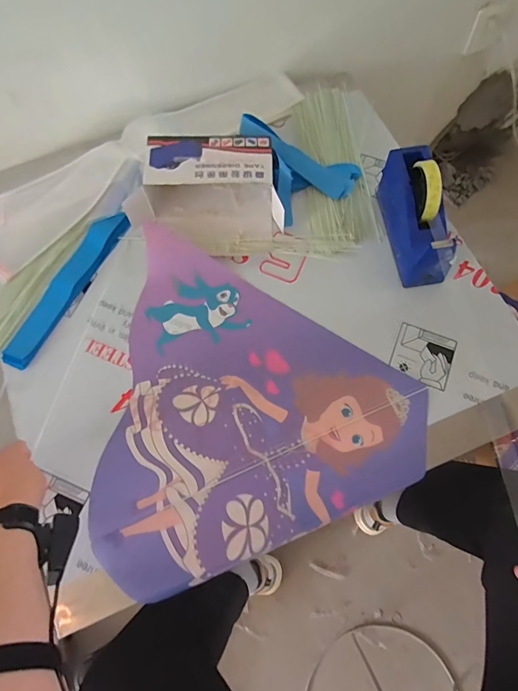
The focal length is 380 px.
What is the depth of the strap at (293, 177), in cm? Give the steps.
Endpoints: (242, 115), (292, 223)
Real size ~ 21.7 cm
Apparent size = sqrt((292 - 242)**2 + (223 - 115)**2) = 119 px
Distance = focal length * real size / apparent size = 380 * 21.7 / 119 = 69.3 cm
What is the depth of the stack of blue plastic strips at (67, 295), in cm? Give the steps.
Endpoints: (120, 212), (11, 366)
Real size ~ 31.3 cm
Apparent size = sqrt((120 - 11)**2 + (366 - 212)**2) = 189 px
Distance = focal length * real size / apparent size = 380 * 31.3 / 189 = 62.9 cm
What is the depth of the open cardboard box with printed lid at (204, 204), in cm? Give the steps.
Endpoints: (123, 208), (282, 209)
Real size ~ 27.2 cm
Apparent size = sqrt((282 - 123)**2 + (209 - 208)**2) = 159 px
Distance = focal length * real size / apparent size = 380 * 27.2 / 159 = 65.0 cm
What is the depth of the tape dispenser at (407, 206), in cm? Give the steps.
Endpoints: (400, 148), (431, 285)
Real size ~ 22.6 cm
Apparent size = sqrt((431 - 400)**2 + (285 - 148)**2) = 140 px
Distance = focal length * real size / apparent size = 380 * 22.6 / 140 = 61.3 cm
